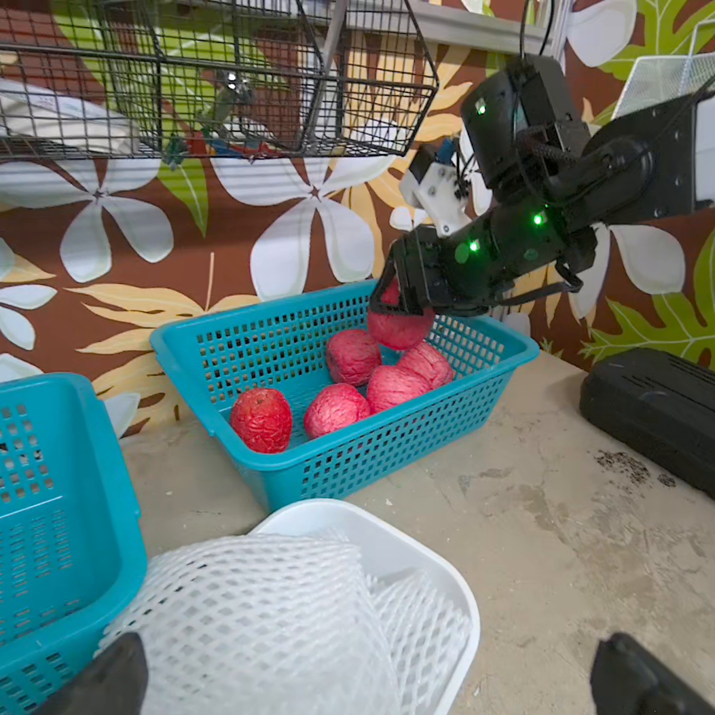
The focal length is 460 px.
Check: the sixth apple seen at (400, 331) lies to the left of the end effector? Return a boolean.
Answer:
false
Tell me whether the jaws would still fall short of the sixth apple seen at (400, 331) once pushed 300 mm along their axis. Return a boolean.
Answer:
true
can u tell if the white tray seen at (458, 608) is left or right of gripper
Answer:
right
In this picture, how far from the camera is the white tray seen at (458, 608)?
Answer:
270 mm
